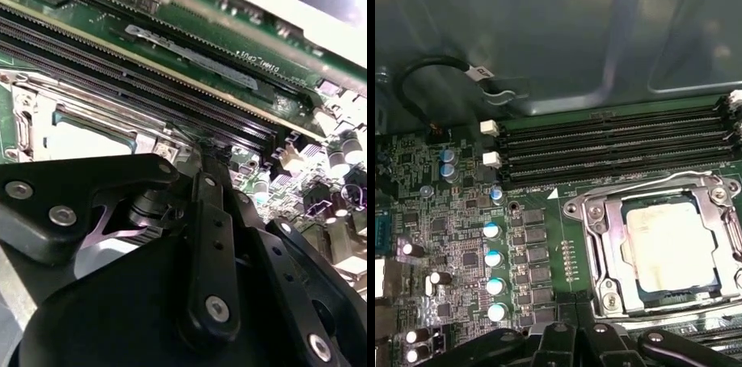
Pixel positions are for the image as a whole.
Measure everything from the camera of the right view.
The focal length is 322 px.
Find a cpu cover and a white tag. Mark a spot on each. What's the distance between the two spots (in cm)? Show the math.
Cpu cover: pixel (601, 251), depth: about 16.8 cm
White tag: pixel (481, 72), depth: about 16.2 cm
Gap across the image: about 11.0 cm
Depth gap = 16.8 - 16.2 = 0.6 cm
Distance = sqrt(gap across the image^2 + depth gap^2) = sqrt(11.0^2 + 0.6^2) = 11.0 cm
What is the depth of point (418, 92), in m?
0.165
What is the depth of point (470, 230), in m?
0.178
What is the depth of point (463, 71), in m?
0.159
